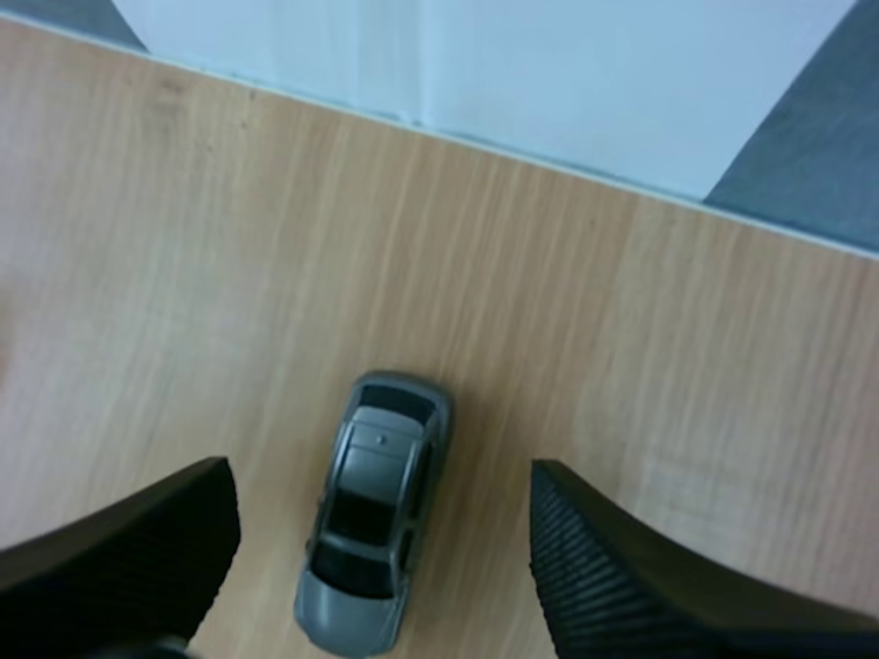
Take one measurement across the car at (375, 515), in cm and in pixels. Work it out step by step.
Real size: about 2.4 cm
Opposite edges: (320, 500), (424, 529)
Apparent size = sqrt((424 - 320)^2 + (529 - 500)^2) = 108 px
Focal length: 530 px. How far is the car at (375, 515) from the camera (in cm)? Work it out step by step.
Distance from the camera = focal length * real size / apparent size = 530 * 2.4 / 108 = 11.8 cm
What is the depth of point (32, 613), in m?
0.06
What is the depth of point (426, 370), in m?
0.14
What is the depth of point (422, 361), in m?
0.14
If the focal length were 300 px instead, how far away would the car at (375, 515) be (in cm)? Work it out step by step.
Distance from the camera = focal length * real size / apparent size = 300 * 2.4 / 108 = 6.7 cm
